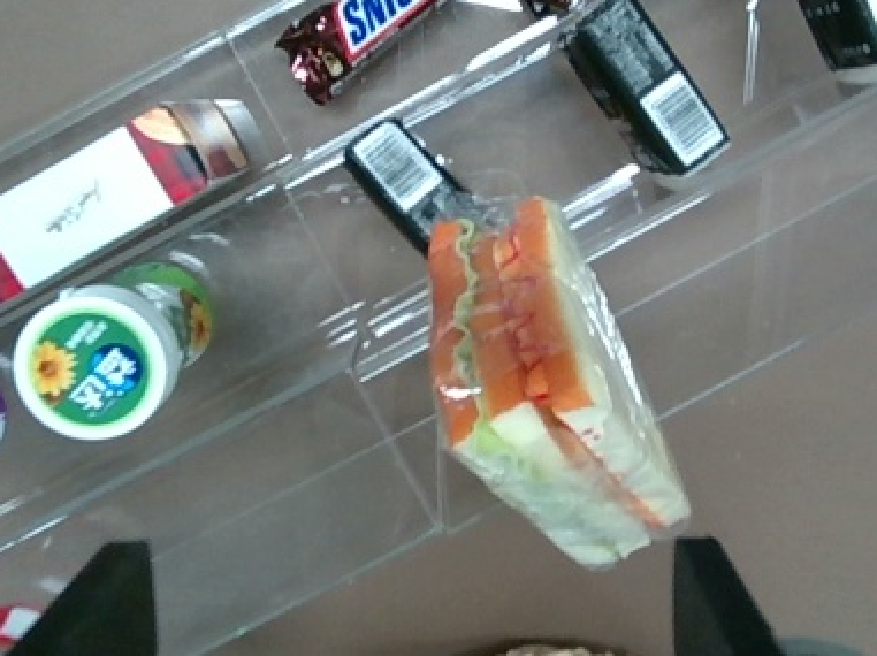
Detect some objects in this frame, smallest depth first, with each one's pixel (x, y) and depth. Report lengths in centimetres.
wrapped sandwich: [539, 397], 24.0 cm
white jar with green lid: [100, 360], 31.7 cm
snickers candy bar: [408, 182], 34.5 cm

